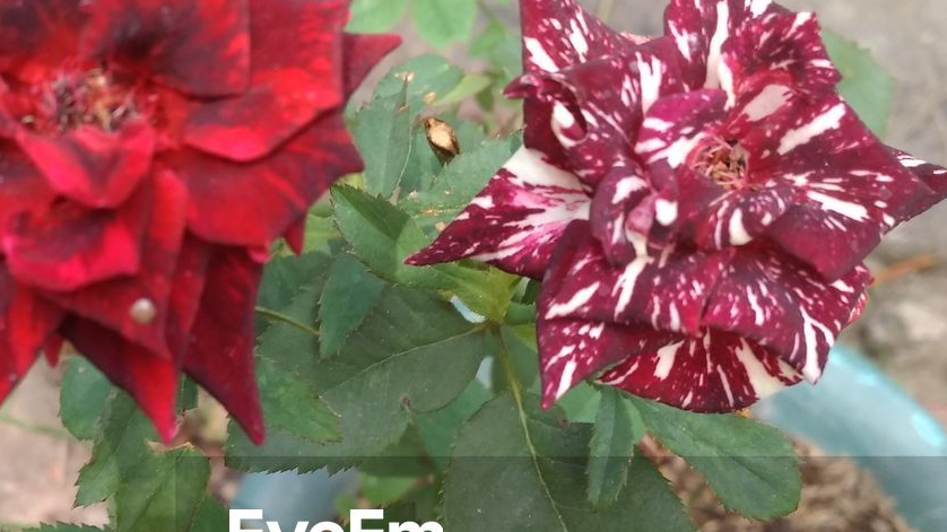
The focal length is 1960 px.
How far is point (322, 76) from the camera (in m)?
0.301
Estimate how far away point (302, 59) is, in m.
0.302
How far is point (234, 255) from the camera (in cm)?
30.3
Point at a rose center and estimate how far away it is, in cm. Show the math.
Location: (89, 99)
Opposite edges: (37, 101), (149, 97)
Size in the image = sqrt((149 - 37)^2 + (101 - 97)^2) = 112 px
True size ≈ 1.8 cm
Distance from the camera = focal length * true size / size in the image = 1960 * 1.8 / 112 = 31.5 cm
